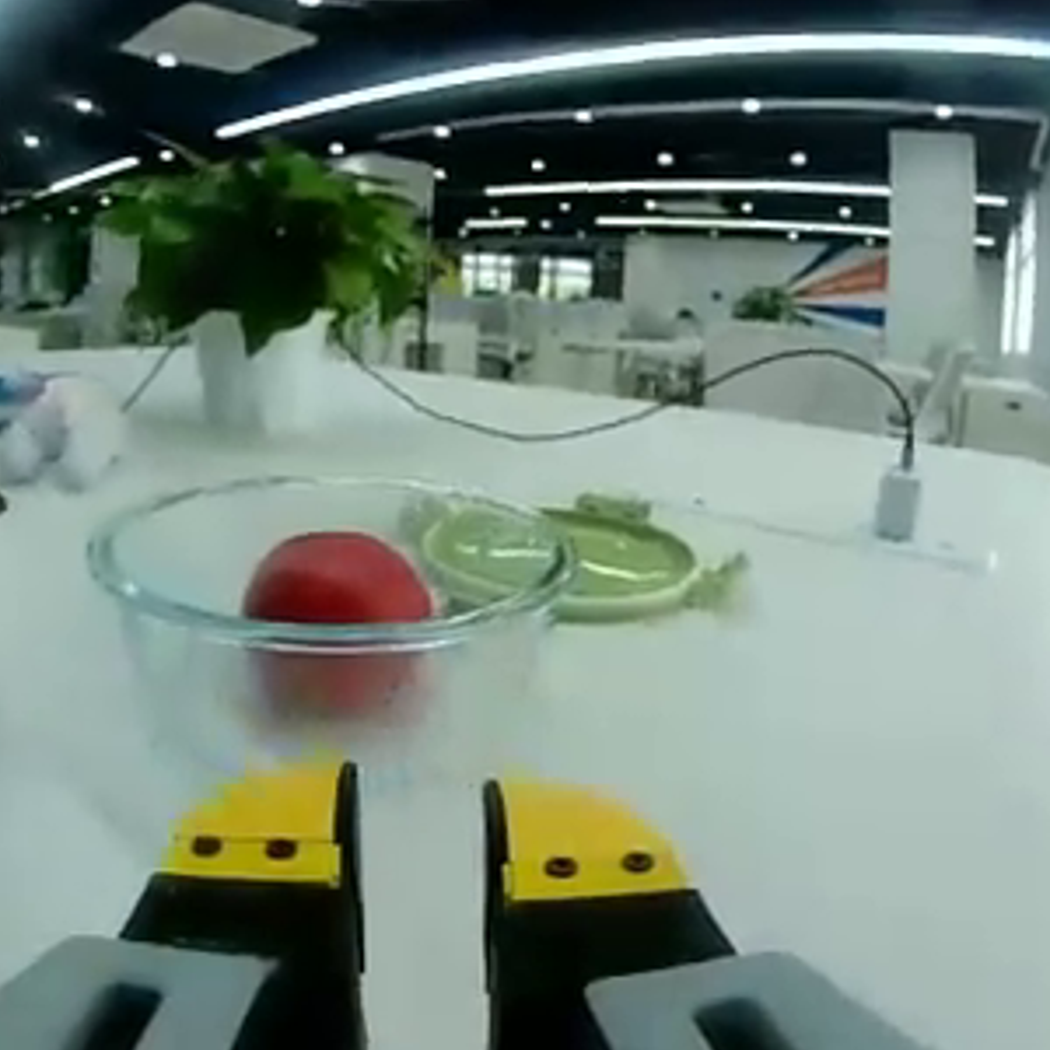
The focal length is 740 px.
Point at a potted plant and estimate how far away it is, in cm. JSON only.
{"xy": [267, 250], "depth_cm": 70.6}
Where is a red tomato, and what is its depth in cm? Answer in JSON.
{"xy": [323, 575], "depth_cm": 24.7}
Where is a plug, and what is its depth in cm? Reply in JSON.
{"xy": [897, 488], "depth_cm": 46.5}
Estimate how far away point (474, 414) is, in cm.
99.0
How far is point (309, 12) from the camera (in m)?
4.041
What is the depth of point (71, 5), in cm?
358.5
